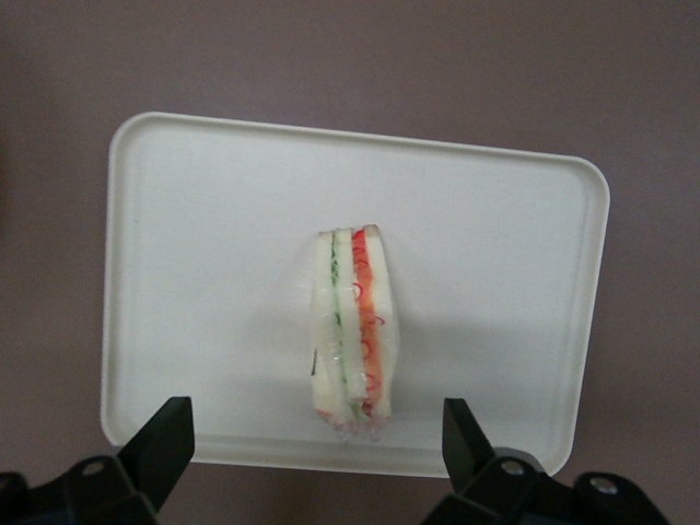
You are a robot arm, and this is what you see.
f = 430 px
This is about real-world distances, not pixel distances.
Input: Let me check the distance from the spot at pixel <264, 79> to the spot at pixel <158, 494>.
Output: I'd say 11.3 inches.
Input: Any idea how far the spot at pixel <307, 463> is from the spot at pixel <410, 357>?
Output: Estimated: 4.8 inches.
Input: Could you check if the spot at pixel <410, 357> is closer to the camera than 29 inches? (Y/N)
Output: Y
Input: Report the depth value at the spot at pixel <361, 98>.
Output: Roughly 12.7 inches.
Input: Judge whether the spot at pixel <264, 79> lies more than 5.4 inches away from the camera. (Y/N)
Output: Y
